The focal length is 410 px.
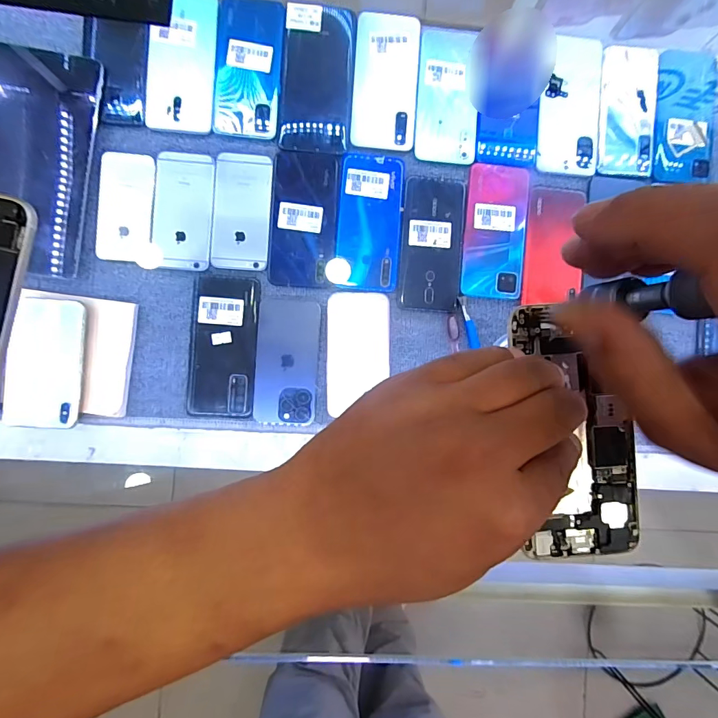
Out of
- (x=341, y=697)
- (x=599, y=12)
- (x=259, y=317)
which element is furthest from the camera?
(x=599, y=12)

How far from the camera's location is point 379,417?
0.169 m

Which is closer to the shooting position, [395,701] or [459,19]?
[459,19]

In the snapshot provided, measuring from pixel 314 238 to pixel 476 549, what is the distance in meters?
0.414

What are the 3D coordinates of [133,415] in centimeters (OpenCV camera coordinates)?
(-25.8, 6.6, 48.5)

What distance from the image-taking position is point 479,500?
0.470 ft

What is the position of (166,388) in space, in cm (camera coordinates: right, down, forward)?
(-22.3, 3.4, 48.8)

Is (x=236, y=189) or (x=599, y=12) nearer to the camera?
(x=236, y=189)

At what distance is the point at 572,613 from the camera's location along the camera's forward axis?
1.134 metres

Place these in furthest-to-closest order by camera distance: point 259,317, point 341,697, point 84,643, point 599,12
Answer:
point 599,12, point 341,697, point 259,317, point 84,643

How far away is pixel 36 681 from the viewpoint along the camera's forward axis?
0.149 metres

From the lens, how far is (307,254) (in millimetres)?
487

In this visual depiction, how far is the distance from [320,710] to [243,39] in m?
0.898

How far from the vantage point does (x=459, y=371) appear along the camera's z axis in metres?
0.181

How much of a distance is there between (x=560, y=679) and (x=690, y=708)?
31.5 cm

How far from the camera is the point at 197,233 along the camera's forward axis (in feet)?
1.605

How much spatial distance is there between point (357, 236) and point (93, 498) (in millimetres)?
525

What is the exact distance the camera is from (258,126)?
0.492 m

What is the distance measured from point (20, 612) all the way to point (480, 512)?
6.66 inches

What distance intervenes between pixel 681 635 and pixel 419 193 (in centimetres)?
146.2

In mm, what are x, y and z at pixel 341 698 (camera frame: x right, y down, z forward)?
(-27, 552, 660)

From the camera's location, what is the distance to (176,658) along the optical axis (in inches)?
6.05

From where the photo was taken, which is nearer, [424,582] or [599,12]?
[424,582]
